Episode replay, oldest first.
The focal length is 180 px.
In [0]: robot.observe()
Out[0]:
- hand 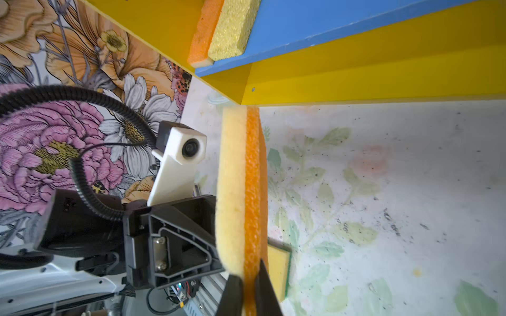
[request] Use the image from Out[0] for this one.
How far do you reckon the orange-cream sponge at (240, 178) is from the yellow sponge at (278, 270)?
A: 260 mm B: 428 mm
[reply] A
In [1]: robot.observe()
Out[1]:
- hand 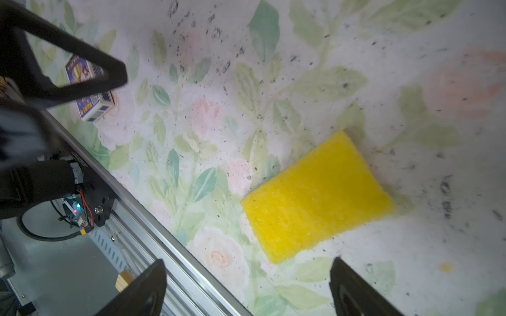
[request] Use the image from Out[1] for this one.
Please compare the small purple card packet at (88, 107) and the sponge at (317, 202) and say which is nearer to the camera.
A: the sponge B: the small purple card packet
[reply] A
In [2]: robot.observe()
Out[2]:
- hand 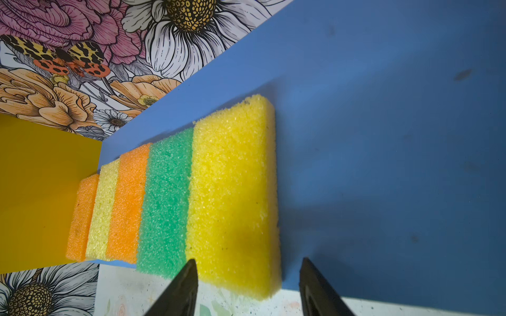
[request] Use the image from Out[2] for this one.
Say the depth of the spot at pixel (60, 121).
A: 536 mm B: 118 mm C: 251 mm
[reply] A
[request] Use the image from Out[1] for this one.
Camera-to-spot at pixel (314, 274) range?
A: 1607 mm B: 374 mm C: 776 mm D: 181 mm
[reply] D
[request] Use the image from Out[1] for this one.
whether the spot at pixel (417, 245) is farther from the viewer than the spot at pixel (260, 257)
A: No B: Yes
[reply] A
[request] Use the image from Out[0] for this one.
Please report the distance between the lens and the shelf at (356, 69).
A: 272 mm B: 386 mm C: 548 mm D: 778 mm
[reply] A
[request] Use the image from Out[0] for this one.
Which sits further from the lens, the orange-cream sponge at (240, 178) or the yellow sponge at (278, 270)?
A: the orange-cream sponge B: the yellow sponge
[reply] B
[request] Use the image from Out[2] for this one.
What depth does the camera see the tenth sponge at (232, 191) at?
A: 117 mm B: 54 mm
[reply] A
